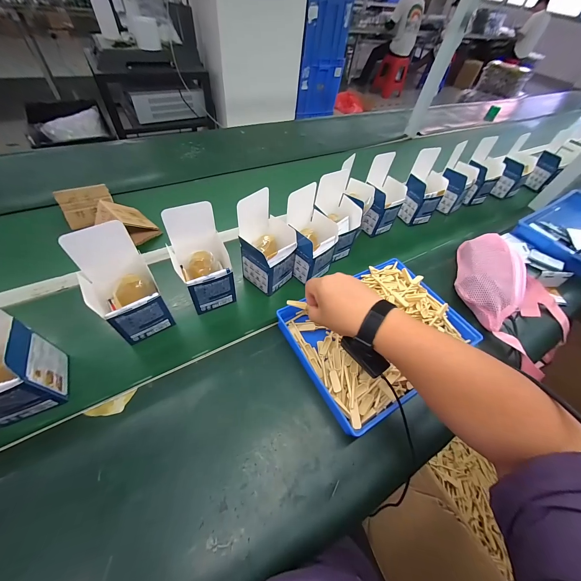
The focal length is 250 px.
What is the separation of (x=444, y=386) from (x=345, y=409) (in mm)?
142

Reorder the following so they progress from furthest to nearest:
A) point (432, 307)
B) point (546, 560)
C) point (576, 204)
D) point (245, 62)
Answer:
point (245, 62), point (576, 204), point (432, 307), point (546, 560)

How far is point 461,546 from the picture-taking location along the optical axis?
446 mm

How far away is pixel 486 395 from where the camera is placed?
0.26 m

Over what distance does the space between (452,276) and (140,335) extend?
2.268 feet

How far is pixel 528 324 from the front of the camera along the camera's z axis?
55.1cm

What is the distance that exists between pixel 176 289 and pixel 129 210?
0.22 m

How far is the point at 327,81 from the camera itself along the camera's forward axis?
210.7 cm

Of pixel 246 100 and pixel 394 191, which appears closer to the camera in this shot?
pixel 394 191

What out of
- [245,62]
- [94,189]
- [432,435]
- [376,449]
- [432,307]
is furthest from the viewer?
[245,62]

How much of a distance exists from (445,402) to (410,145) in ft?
3.96

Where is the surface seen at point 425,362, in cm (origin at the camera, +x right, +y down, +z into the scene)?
(15.8, 8.5, 29.0)

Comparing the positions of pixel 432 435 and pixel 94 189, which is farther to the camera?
pixel 94 189

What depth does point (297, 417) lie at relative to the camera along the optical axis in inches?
15.48

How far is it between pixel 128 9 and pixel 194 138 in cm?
146.3

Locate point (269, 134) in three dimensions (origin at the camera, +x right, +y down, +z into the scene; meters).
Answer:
(-0.084, -0.632, 1.007)

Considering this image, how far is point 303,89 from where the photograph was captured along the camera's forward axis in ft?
6.81

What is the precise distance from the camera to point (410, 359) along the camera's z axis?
0.982ft

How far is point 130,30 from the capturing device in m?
1.58

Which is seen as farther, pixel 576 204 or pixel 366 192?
pixel 576 204

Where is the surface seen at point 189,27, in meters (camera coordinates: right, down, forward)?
(-0.674, -1.762, 1.659)

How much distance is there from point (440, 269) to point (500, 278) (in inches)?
4.75

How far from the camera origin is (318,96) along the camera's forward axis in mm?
2144
